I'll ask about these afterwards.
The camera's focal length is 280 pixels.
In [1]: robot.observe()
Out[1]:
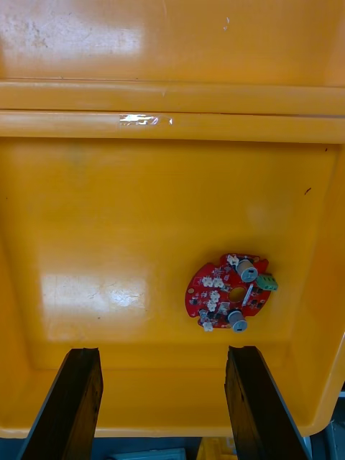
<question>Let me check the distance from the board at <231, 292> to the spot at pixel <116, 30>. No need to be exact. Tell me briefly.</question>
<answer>Somewhere around 24cm.</answer>
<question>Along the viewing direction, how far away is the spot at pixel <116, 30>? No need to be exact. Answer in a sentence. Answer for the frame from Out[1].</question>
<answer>It's 20cm away.</answer>
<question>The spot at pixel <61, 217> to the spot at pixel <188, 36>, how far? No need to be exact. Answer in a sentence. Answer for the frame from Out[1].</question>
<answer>That's roughly 18cm.</answer>
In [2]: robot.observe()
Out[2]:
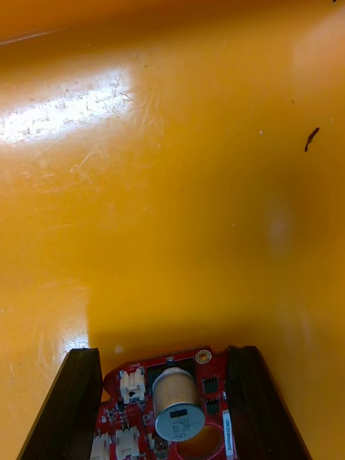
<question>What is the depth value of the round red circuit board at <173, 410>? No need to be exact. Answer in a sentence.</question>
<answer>That's 9cm.</answer>
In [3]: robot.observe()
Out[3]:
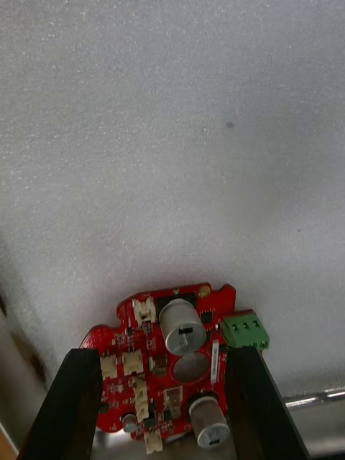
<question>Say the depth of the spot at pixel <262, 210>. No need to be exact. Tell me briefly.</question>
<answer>Close to 12cm.</answer>
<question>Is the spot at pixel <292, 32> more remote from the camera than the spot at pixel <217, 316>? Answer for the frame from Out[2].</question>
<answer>nope</answer>
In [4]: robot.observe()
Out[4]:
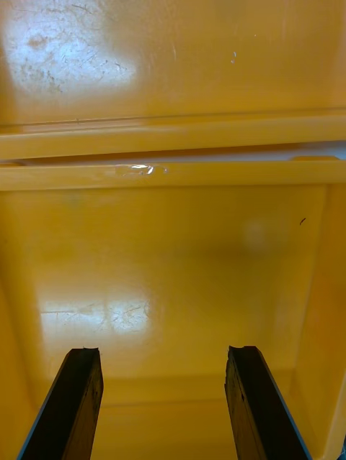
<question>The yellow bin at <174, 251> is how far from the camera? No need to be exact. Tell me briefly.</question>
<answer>26cm.</answer>
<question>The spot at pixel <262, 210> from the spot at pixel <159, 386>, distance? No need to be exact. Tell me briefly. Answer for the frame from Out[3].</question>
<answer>Straight line: 9cm.</answer>
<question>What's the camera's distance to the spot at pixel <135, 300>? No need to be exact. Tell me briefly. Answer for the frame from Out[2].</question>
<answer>Close to 10cm.</answer>
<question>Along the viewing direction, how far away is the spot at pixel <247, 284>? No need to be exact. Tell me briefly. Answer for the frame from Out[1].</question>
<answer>Close to 28cm.</answer>
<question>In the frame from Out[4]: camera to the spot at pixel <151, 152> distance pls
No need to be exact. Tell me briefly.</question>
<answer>Roughly 21cm.</answer>
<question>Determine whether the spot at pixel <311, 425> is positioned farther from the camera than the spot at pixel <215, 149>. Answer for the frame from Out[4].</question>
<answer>yep</answer>
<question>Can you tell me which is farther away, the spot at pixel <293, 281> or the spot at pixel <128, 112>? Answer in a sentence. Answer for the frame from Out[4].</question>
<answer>I'd go with the spot at pixel <293, 281>.</answer>
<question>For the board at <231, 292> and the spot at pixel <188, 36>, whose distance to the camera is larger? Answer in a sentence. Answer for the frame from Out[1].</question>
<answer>My answer is the board at <231, 292>.</answer>
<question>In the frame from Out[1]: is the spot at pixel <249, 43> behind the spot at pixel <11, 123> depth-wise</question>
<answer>yep</answer>
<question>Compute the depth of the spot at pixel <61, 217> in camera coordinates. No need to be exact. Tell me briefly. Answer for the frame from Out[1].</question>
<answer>Estimated at 25cm.</answer>
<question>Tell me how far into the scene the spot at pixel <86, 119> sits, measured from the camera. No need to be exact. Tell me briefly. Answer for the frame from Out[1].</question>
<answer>Approximately 17cm.</answer>
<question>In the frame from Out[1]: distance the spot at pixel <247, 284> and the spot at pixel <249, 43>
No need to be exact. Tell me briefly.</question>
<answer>Roughly 20cm.</answer>
